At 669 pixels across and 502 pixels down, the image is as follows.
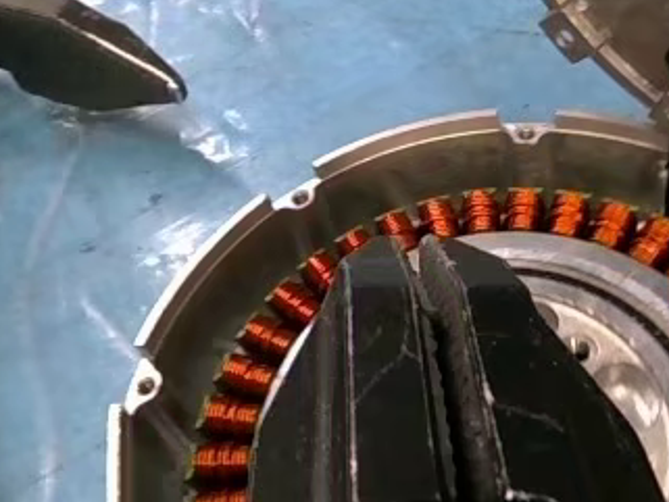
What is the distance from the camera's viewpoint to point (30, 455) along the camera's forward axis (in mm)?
146

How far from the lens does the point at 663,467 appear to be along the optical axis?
3.92 inches

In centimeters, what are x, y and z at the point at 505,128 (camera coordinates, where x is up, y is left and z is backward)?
(1.9, -2.6, -12.6)

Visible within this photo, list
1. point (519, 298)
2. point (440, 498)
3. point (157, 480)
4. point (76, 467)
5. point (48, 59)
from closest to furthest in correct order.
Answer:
point (440, 498)
point (519, 298)
point (157, 480)
point (76, 467)
point (48, 59)

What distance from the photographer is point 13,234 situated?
0.590ft

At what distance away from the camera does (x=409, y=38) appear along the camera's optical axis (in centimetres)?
19.4

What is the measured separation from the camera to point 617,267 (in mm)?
110

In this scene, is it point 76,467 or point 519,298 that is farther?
point 76,467

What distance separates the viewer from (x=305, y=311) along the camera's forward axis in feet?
0.412

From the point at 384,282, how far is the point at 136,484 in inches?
1.97

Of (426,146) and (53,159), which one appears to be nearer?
(426,146)

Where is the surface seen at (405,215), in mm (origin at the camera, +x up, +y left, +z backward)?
(6, -11, -132)

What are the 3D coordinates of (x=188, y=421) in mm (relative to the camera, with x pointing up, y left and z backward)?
(-25, 22, -124)

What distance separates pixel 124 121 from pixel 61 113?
0.76 inches

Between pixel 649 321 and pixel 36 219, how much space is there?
0.430ft

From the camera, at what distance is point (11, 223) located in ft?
0.596

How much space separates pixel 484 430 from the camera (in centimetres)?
6.5

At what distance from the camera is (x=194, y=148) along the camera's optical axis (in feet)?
0.608

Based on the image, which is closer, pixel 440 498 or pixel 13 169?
pixel 440 498

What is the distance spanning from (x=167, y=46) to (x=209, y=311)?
10.6cm

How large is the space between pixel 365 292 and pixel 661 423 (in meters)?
0.045

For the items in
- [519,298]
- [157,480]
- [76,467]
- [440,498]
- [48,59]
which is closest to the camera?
[440,498]
